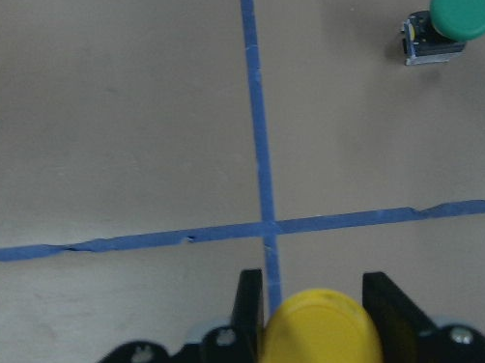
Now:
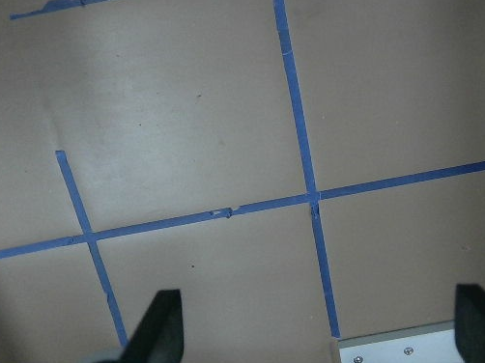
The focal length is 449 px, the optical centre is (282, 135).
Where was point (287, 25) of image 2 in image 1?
out of view
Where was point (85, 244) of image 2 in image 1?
out of view
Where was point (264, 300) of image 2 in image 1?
out of view
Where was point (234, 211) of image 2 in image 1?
out of view
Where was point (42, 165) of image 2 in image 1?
out of view
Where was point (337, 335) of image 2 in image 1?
out of view
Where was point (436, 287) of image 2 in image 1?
out of view
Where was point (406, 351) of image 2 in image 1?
out of view
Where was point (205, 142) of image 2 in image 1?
out of view
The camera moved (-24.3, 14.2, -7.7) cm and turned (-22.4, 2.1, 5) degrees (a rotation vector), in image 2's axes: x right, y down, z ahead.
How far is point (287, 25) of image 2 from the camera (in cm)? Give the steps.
Same point in image 1: out of view, so can't triangulate
Estimated depth ≈ 42.8 cm
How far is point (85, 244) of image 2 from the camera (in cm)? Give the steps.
Same point in image 1: out of view, so can't triangulate
Estimated depth ≈ 49.1 cm
